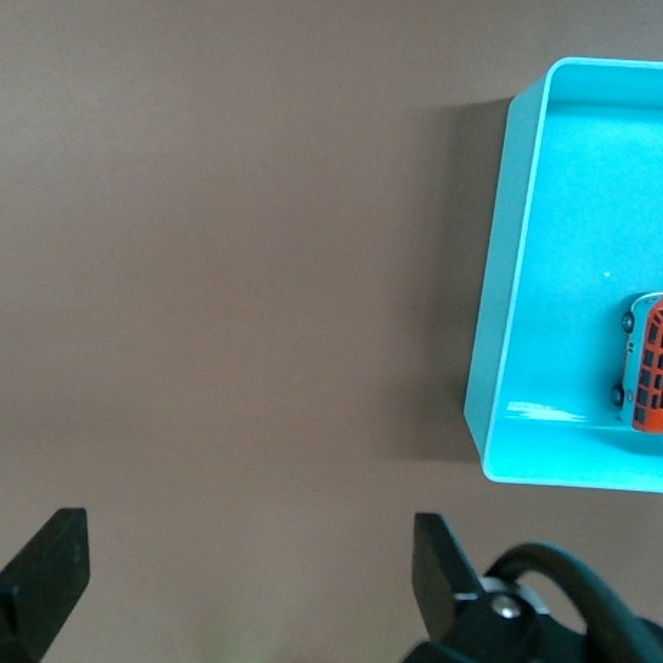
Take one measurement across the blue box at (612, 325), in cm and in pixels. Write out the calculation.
True span ≈ 32.2 cm
Endpoints: (604, 488), (627, 61)
Apparent span = √((627 - 604)² + (488 - 61)²) = 428 px
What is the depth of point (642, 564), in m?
0.578
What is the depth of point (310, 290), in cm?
51.8
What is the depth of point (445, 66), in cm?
46.8
